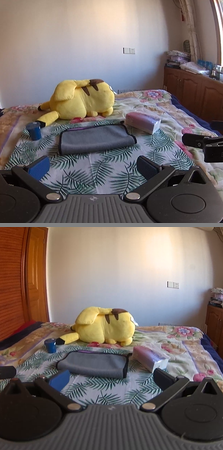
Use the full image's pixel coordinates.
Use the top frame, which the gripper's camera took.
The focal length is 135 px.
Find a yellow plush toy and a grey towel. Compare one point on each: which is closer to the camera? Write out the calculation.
Yellow plush toy: at (82, 101), depth ≈ 75.0 cm
Grey towel: at (95, 138), depth ≈ 54.2 cm
Compare the depths: 54.2 < 75.0
Closer to the camera: grey towel
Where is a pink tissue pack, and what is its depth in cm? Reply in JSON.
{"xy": [142, 122], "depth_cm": 57.7}
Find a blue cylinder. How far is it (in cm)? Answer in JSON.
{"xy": [35, 131], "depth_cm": 54.0}
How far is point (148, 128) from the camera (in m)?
0.564
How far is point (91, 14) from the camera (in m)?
1.263
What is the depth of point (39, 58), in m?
1.453
